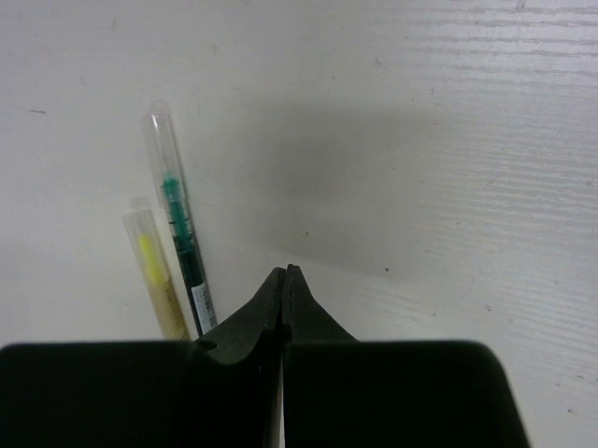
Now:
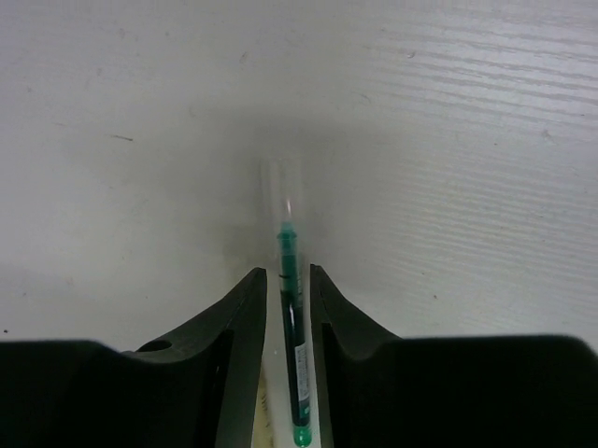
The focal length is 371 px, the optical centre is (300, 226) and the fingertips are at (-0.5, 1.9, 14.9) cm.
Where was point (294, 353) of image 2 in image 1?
[191, 293]
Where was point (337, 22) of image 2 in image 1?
out of view
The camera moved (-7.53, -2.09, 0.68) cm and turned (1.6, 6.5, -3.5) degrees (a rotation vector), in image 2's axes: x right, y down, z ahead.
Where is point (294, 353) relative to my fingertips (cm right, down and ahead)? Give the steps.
Same point in image 1: (191, 293)
Lens distortion: small
Without the rotation = (191, 293) rotated by (-1.6, -6.5, 3.5) degrees = (138, 298)
Parallax in x = 138 - 294 = -156 px
Pixels from centre = 138 - 300 = -162 px
Depth = (focal length × move right - pixels from centre × move ahead) / parallax = (371 × (-7.53) - (-162) × 0.68) / (-156) = (-2793.63 - (-110.16)) / (-156) = -2683.47 / (-156) = 17.2 cm
Right of the camera = (x - centre x) × depth / focal length = (294 - 300) × 17.2 / 371 = -0.3 cm
Down from the camera = (y - centre y) × depth / focal length = (353 - 226) × 17.2 / 371 = 5.9 cm
Offset = (right, down, depth) - fingertips = (-0.3, 5.9, 17.2) - (-0.5, 1.9, 14.9) = (0.2, 4.0, 2.3) cm
Is that point where the fingertips would close? no
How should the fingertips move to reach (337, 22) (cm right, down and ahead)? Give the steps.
Same point in image 1: out of view, so can't triangulate
Estimated depth ≈ 13.8 cm
Right of the camera = (x - centre x) × depth / focal length = (337 - 300) × 13.8 / 371 = 1.4 cm
Down from the camera = (y - centre y) × depth / focal length = (22 - 226) × 13.8 / 371 = -7.6 cm
Offset = (right, down, depth) - fingertips = (1.4, -7.6, 13.8) - (-0.5, 1.9, 14.9) = (1.9, -9.5, -1.1) cm
Is that point where the fingertips would close? no
